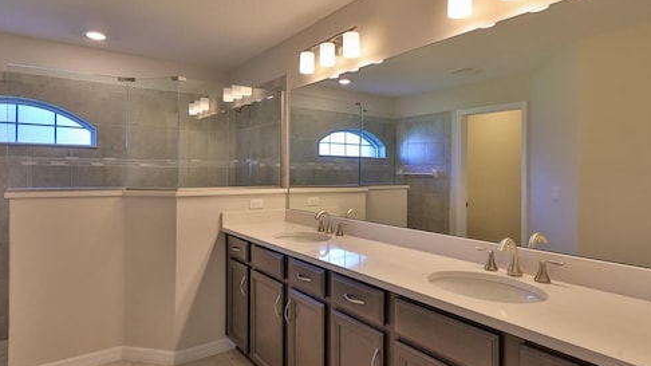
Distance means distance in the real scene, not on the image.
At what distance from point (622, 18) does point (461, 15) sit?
0.62 metres

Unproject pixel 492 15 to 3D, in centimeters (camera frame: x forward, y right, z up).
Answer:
(177, 77, 78)

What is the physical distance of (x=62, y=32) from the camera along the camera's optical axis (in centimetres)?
301

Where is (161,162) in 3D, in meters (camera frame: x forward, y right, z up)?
(3.00, -1.31, 0.16)

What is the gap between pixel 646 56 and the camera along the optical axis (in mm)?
1296

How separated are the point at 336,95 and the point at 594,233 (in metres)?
1.81

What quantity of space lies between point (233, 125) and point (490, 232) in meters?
2.38

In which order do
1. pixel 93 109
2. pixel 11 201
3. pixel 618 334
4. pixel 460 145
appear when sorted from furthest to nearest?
1. pixel 93 109
2. pixel 11 201
3. pixel 460 145
4. pixel 618 334

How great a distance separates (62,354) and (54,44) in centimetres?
252

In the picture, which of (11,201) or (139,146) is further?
(139,146)

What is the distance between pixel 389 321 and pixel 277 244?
2.88 ft

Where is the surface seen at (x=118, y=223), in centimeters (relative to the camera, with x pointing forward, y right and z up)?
(272, -150, -29)

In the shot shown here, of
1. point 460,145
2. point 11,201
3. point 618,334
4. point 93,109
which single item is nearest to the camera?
point 618,334

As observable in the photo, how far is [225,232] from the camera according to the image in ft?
9.22

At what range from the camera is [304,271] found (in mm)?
2001

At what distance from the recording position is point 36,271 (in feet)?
8.15

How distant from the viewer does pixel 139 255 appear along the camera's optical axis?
8.94 feet

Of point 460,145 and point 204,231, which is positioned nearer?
point 460,145

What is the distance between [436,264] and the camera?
5.86 feet

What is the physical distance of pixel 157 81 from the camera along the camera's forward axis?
3088mm

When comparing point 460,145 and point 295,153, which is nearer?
point 460,145

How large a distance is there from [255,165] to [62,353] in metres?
1.93

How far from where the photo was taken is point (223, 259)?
2870 mm
